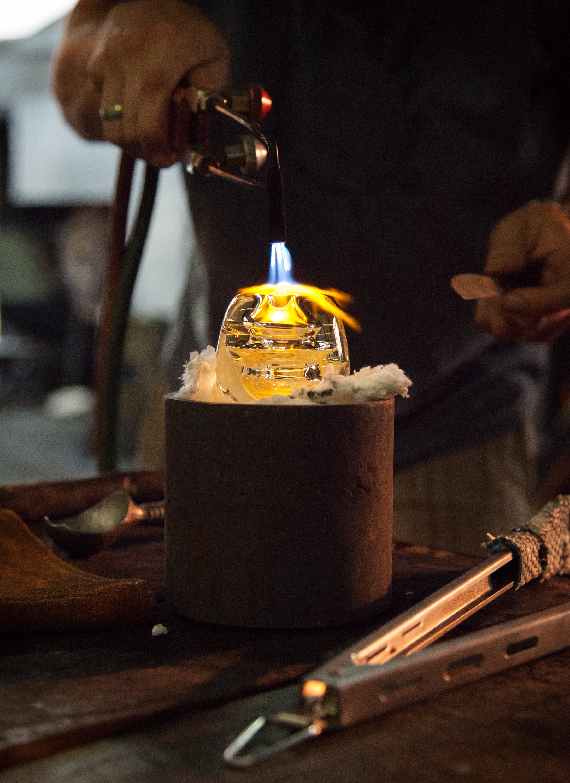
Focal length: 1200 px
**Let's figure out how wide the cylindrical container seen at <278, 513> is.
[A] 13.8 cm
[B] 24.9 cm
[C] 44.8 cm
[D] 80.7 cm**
A

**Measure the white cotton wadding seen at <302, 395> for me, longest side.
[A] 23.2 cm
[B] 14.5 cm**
B

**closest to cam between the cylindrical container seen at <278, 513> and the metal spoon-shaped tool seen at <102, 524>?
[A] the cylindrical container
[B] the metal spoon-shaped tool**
A

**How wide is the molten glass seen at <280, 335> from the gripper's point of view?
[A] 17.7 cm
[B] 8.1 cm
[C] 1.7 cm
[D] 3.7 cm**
B

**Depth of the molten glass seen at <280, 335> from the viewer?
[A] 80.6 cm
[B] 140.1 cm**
A

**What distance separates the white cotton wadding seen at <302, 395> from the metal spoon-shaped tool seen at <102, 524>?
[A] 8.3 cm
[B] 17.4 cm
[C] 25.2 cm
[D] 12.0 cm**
C

